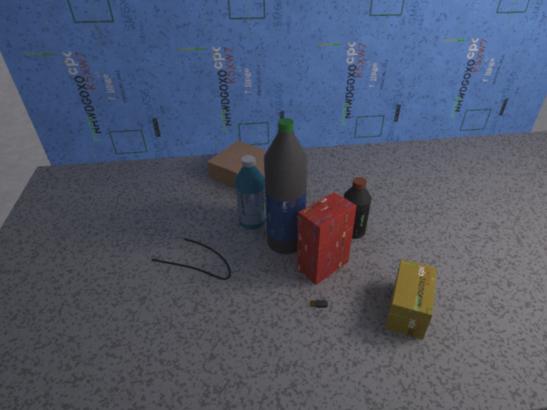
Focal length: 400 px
Question: Depth estimate for the box at pixel (x=324, y=236), please. Report lengths in millimetres. Roughly is fine.
Answer: 762 millimeters

Question: Point (x=421, y=312) and the bottle at pixel (x=251, y=195): which one is nearer to the camera?
Answer: point (x=421, y=312)

Question: When you look at this picture and think about how far things are from the camera, which would you say is nearer, point (x=442, y=197) or point (x=320, y=390)?
Answer: point (x=320, y=390)

Question: Say the depth of point (x=311, y=154). Report lengths in millimetres. Roughly is fine.
Answer: 1241 millimeters

Question: distance from camera to point (x=72, y=355)? Report lengths in millimetres. Roughly is fine.
Answer: 734 millimeters

